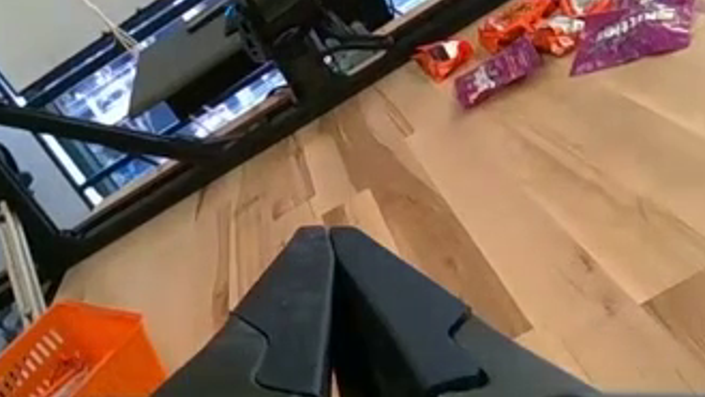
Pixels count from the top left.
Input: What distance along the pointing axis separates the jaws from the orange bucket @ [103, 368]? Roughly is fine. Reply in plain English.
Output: The along-axis distance from the fingertips to the orange bucket works out to 10 inches.
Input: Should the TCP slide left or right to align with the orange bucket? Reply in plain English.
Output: Relative to the gripper, the orange bucket is on the left.
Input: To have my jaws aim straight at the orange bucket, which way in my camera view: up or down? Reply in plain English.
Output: Going by the hand-eye camera, the hand must shift toward the orange bucket down.
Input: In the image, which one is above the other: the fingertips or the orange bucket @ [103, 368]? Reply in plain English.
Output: In the image, the fingertips are above the orange bucket @ [103, 368].
